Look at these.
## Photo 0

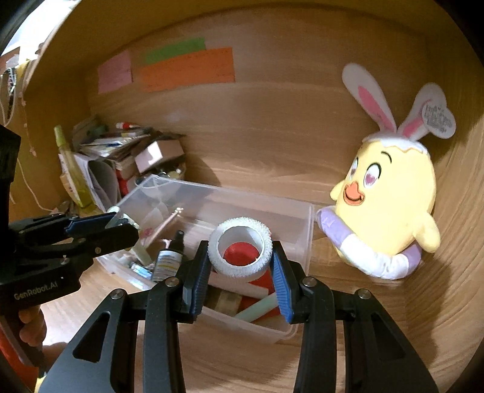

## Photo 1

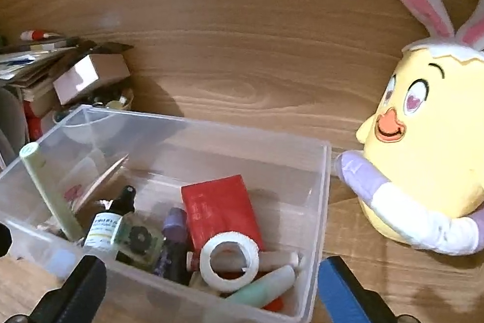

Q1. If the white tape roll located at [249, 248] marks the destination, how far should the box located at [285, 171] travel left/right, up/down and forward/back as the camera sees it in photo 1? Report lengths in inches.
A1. 1.6 left, then 2.1 down, then 2.9 back

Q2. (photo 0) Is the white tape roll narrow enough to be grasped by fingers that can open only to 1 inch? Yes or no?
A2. No

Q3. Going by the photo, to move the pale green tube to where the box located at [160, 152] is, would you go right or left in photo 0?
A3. left

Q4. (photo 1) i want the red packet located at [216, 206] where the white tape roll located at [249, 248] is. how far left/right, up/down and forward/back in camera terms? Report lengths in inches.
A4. 0.8 right, then 0.9 down, then 2.4 back

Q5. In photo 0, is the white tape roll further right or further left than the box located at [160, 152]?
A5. right

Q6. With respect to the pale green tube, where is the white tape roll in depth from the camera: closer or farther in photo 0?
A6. closer

